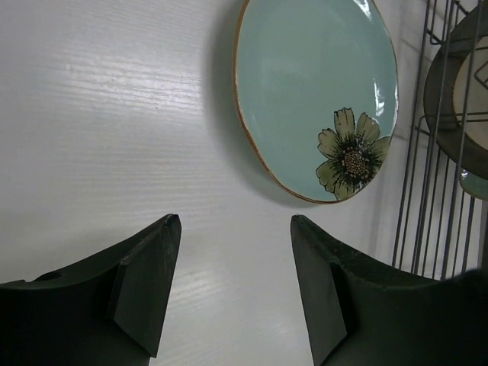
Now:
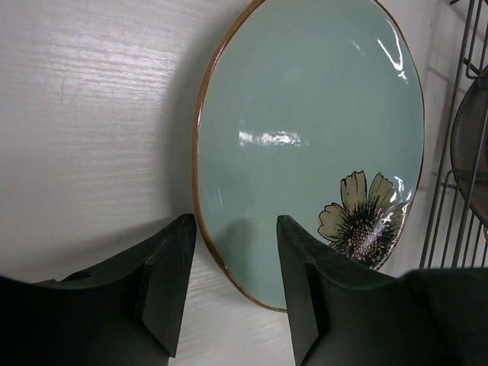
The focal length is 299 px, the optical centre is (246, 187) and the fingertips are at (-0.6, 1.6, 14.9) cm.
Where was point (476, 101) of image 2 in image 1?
[440, 65]
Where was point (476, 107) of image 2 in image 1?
[439, 68]
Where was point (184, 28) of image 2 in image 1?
out of view
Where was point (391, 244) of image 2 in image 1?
[376, 167]
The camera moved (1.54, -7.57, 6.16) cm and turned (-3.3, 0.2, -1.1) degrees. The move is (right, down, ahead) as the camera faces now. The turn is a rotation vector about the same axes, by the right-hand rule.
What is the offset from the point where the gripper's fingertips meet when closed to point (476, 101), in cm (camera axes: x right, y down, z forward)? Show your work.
Match in image 1: (440, 65)
Lens distortion: small
Without the rotation = (440, 65) rotated by (3.3, -0.2, 1.1) degrees = (446, 49)
Shift in y = 49 - 101 = -52 px
Pixels from centre = 49 - 187 = -138 px
Depth = (focal length * move down - pixels from centre * move ahead) / shift = (299 * (-7.57) - (-138) * 6.16) / (-52) = (-2263.43 - (-850.08)) / (-52) = -1413.35 / (-52) = 27.2 cm
Right of the camera ~ 21.3 cm
Down from the camera ~ -7.9 cm
From the fingertips = (right, down, depth) - fingertips = (21.3, -7.9, 27.2) - (-0.6, 1.6, 14.9) = (21.9, -9.5, 12.3) cm
Between the fingers? no
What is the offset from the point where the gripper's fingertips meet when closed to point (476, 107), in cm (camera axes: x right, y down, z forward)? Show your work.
Match in image 1: (439, 68)
Lens distortion: small
Without the rotation = (439, 68) rotated by (3.3, -0.2, 1.1) degrees = (445, 52)
Shift in y = 52 - 107 = -55 px
Pixels from centre = 52 - 187 = -135 px
Depth = (focal length * move down - pixels from centre * move ahead) / shift = (299 * (-7.57) - (-135) * 6.16) / (-55) = (-2263.43 - (-831.6)) / (-55) = -1431.83 / (-55) = 26.0 cm
Right of the camera ~ 20.3 cm
Down from the camera ~ -7.0 cm
From the fingertips = (right, down, depth) - fingertips = (20.3, -7.0, 26.0) - (-0.6, 1.6, 14.9) = (20.9, -8.6, 11.1) cm
Between the fingers? no
